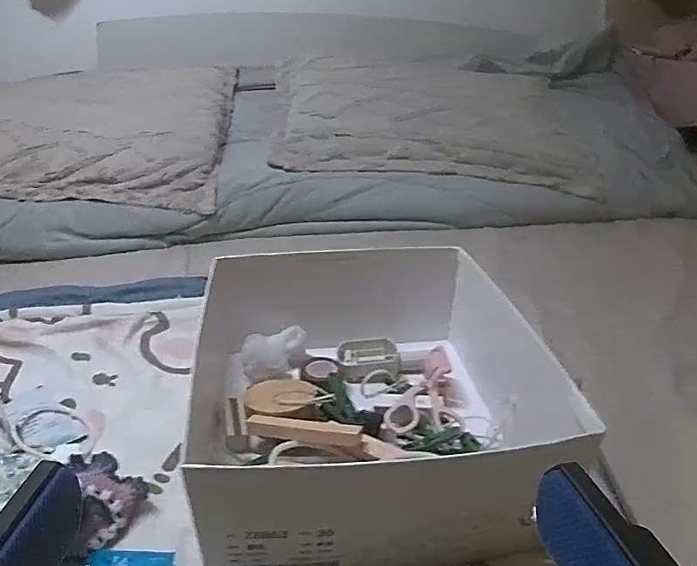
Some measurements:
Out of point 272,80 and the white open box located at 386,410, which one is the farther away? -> Point 272,80 sits farther back.
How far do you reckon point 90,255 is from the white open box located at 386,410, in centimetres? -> Straight line: 63.9 centimeters.
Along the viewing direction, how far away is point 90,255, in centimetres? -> Point 90,255 sits about 86.1 centimeters away.
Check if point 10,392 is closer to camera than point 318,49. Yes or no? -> Yes
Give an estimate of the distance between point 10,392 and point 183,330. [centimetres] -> Around 21.5 centimeters, point to point.
